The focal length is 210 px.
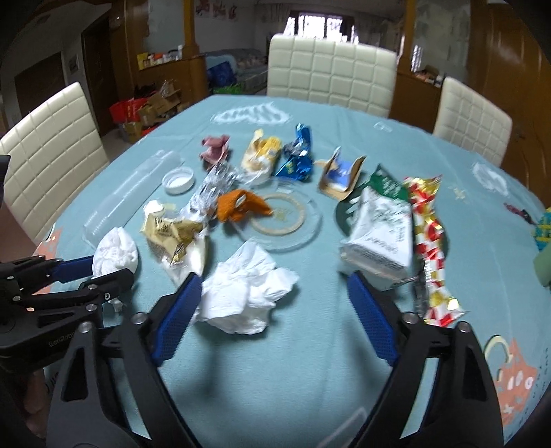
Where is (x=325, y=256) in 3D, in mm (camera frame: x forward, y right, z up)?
(176, 43, -30)

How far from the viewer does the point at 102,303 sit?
0.344 feet

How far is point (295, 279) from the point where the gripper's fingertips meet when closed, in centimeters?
2.1

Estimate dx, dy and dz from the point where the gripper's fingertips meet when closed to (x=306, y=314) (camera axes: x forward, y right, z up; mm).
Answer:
(13, 22, -30)

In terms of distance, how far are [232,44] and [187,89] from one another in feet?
9.06

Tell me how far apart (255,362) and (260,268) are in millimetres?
69

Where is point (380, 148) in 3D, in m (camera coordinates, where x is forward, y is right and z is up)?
(0.322, 0.184, 0.127)

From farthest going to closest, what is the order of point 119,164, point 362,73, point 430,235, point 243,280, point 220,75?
point 220,75, point 362,73, point 119,164, point 430,235, point 243,280

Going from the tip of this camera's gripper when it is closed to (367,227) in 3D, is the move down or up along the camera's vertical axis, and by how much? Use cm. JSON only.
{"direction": "up", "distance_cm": 3.1}

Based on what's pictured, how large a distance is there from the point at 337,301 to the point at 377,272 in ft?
0.12

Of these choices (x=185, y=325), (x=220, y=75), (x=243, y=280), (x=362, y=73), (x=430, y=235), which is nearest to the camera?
(x=185, y=325)

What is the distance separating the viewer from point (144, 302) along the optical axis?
0.14 m

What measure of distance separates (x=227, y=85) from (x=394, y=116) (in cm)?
193.1

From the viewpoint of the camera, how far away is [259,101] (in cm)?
47.2

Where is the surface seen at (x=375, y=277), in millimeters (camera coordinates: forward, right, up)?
(139, 73, -41)

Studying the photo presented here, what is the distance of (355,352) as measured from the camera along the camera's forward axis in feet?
0.39

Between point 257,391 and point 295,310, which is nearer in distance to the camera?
point 257,391

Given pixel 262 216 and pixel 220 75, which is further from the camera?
pixel 220 75

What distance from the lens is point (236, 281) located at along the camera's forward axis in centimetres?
12.5

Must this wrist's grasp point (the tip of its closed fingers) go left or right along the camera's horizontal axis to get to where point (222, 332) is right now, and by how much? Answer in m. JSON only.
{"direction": "left", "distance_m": 0.038}

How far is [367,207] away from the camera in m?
0.16

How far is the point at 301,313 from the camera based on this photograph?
5.60 inches

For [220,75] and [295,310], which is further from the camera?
[220,75]

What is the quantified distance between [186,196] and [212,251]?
8.5 cm

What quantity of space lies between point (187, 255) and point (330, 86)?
61.8 cm

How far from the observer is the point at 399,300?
0.14 m

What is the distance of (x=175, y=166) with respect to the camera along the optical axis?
26.3 centimetres
